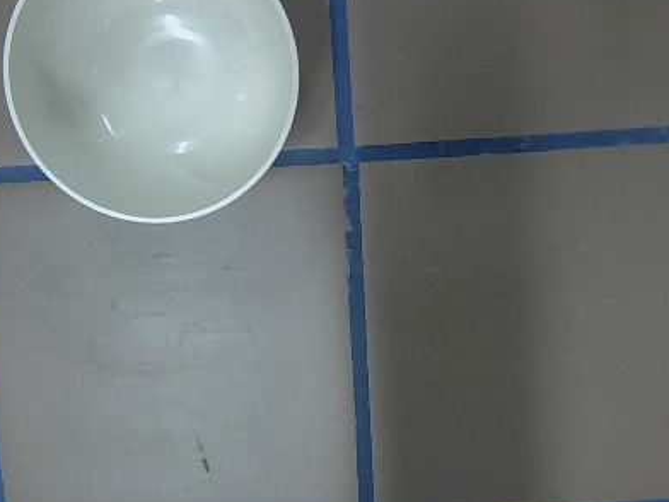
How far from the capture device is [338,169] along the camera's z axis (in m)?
0.48

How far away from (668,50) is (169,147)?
29.8cm

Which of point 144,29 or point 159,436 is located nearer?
point 144,29

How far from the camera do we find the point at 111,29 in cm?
45.0

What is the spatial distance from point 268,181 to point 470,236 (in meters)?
0.13

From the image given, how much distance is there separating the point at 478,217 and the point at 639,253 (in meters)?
0.10

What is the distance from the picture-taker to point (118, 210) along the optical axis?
1.360ft

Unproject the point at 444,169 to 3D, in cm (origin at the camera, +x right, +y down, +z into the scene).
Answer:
(6.6, -4.9, 47.9)

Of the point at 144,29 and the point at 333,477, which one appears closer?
the point at 144,29

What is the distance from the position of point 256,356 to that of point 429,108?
0.19m

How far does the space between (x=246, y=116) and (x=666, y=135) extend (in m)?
0.25

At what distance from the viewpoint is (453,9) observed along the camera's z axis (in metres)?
0.46

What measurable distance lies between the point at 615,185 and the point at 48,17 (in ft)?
1.10

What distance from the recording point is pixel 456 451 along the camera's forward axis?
0.51 meters

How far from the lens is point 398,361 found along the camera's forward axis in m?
0.50

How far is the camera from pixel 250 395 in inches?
19.79

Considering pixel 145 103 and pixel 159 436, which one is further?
pixel 159 436

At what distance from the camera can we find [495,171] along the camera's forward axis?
0.48 meters

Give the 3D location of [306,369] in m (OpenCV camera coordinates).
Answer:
(-0.018, 0.075, 0.500)

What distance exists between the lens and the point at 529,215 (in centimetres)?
48.4

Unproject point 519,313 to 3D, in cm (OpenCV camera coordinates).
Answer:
(11.5, 3.9, 49.5)
